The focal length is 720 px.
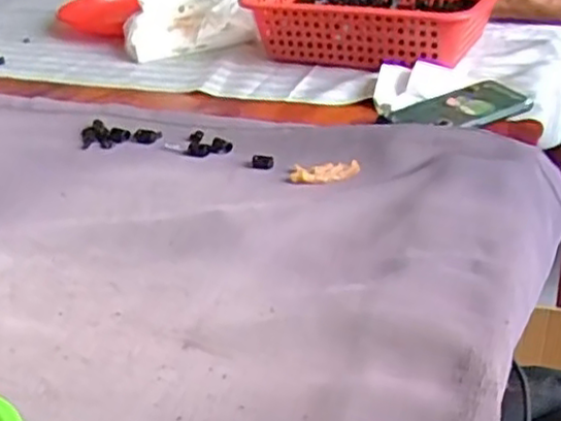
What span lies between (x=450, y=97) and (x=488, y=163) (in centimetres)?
18.0

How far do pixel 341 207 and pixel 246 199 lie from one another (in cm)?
8.5

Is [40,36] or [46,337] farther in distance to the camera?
[40,36]

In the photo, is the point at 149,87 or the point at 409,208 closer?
the point at 409,208

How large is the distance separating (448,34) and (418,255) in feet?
1.312

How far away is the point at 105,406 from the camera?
447mm

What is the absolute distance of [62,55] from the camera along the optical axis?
106.4 cm

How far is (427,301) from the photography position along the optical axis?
488 millimetres

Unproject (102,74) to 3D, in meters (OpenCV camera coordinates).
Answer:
(-0.235, -0.179, 0.982)

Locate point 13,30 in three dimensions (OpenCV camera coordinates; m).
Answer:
(-0.415, -0.279, 1.171)

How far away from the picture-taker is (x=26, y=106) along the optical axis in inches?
35.43

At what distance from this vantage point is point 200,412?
0.429 meters

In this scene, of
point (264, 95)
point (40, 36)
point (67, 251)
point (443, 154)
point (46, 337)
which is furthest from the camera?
point (40, 36)

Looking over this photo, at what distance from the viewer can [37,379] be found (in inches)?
18.47

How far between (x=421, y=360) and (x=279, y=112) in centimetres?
44.4

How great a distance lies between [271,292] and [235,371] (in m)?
0.079

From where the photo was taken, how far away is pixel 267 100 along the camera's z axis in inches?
33.42

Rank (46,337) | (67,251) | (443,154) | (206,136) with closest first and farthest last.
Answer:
(46,337), (67,251), (443,154), (206,136)

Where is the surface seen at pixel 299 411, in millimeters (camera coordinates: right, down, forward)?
(11, 119, 422)

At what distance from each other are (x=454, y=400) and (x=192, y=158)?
39.9cm

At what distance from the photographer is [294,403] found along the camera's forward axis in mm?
427

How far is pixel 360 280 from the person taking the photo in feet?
1.714

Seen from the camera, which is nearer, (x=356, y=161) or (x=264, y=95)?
(x=356, y=161)
